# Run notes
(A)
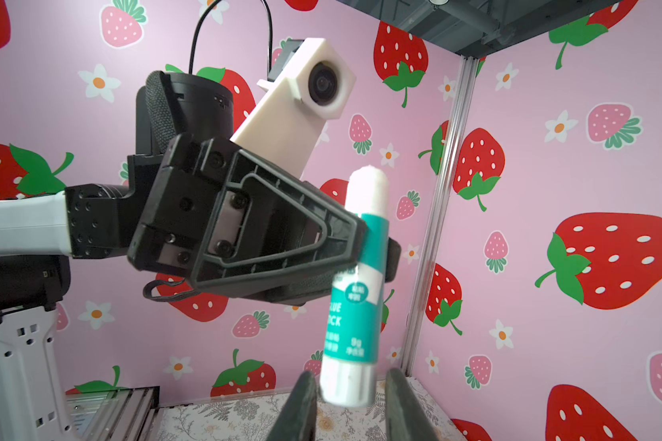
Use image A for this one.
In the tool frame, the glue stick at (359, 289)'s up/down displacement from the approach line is 0.026 m up.
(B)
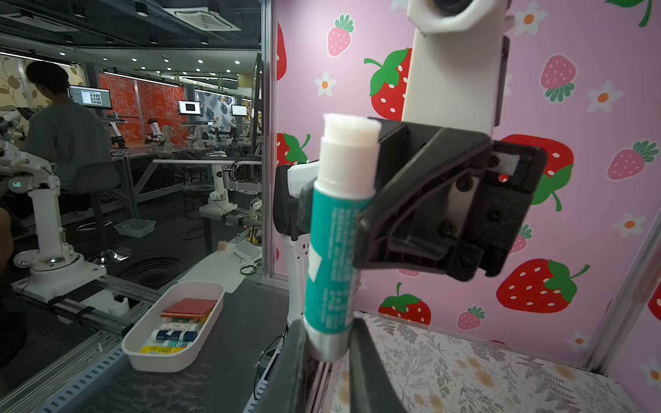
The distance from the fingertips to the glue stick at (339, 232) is 0.047 m.
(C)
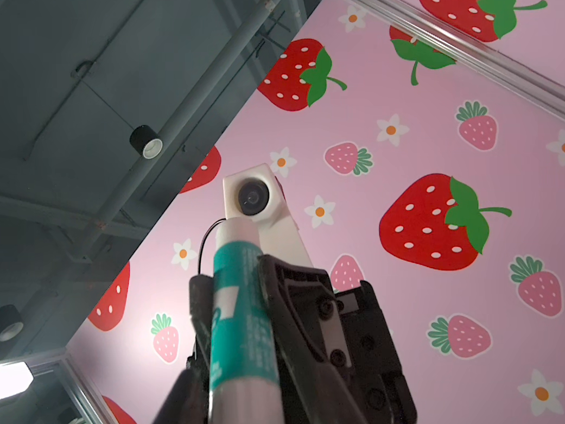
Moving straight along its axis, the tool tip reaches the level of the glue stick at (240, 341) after 0.013 m.
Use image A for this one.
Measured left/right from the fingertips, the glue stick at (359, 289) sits 0.003 m to the right.
